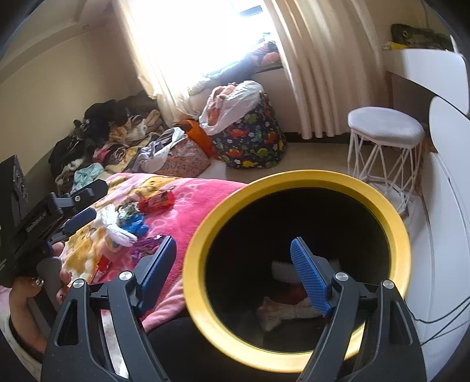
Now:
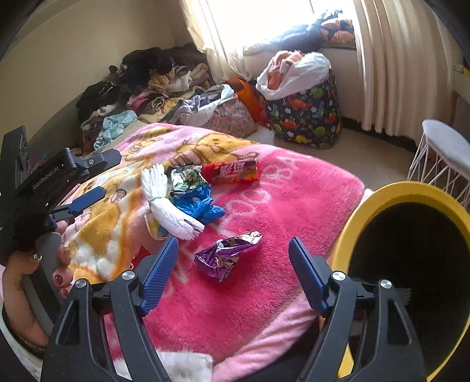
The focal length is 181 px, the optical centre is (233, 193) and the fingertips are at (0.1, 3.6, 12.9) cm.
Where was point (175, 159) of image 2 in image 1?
[124, 200]
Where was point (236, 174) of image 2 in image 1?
[158, 203]
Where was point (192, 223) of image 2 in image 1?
[129, 236]
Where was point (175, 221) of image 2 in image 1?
[120, 236]
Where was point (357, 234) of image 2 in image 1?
[216, 222]
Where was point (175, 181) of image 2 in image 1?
[121, 213]
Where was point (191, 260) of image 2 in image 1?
[130, 258]
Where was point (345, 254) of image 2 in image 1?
[201, 238]
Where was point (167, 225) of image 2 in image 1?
[114, 238]
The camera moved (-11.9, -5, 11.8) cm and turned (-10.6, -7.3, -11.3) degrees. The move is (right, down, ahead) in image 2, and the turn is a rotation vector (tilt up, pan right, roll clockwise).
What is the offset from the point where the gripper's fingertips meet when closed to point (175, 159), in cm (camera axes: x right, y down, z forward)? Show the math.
Match in image 1: (124, 200)
Lens distortion: too large to triangulate
Depth ≈ 34.8 cm
Right of the camera ≈ -11.7 cm
Down from the camera ≈ -6.7 cm
Offset = (right, down, depth) - fingertips = (-11.7, -6.7, 34.8) - (0.1, 3.6, 12.9) = (-11.8, -10.3, 21.9) cm
Is that point where the fingertips would close? no
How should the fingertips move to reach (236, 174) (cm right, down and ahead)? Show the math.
Match in image 1: (158, 203)
Lens distortion: too large to triangulate
Depth ≈ 27.7 cm
Right of the camera = (x - centre x) · depth / focal length = (236 - 233) · 27.7 / 181 = 0.5 cm
Down from the camera = (y - centre y) · depth / focal length = (174 - 193) · 27.7 / 181 = -2.9 cm
Offset = (right, down, depth) - fingertips = (0.5, -2.9, 27.7) - (0.1, 3.6, 12.9) = (0.4, -6.5, 14.8) cm
Is that point where the fingertips would close? no
